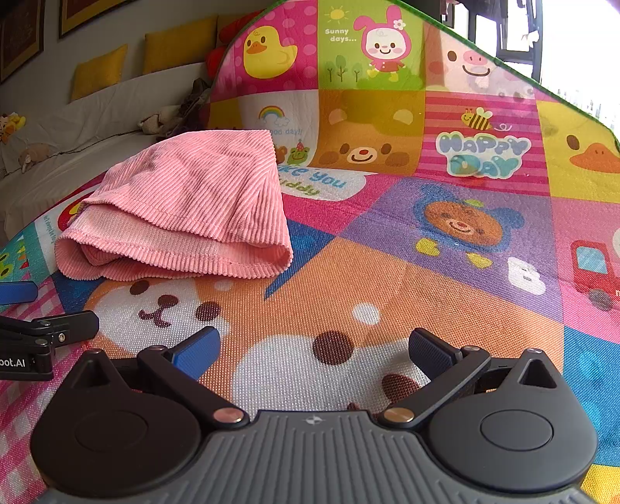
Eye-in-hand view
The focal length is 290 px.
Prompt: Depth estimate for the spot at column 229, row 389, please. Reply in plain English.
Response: Along the camera's viewing axis, the spot at column 229, row 389 is 132 mm out.

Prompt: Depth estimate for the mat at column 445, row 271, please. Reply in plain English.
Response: Along the camera's viewing axis, the mat at column 445, row 271 is 202 mm out.

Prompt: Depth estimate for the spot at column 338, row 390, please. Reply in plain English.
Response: Along the camera's viewing axis, the spot at column 338, row 390 is 134 mm out.

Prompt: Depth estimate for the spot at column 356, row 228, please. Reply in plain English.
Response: Along the camera's viewing axis, the spot at column 356, row 228 is 251 mm out.

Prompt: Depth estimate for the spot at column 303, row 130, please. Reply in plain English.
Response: Along the camera's viewing axis, the spot at column 303, row 130 is 511 mm out.

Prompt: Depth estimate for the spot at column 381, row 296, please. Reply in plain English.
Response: Along the camera's viewing axis, the spot at column 381, row 296 is 186 mm out.

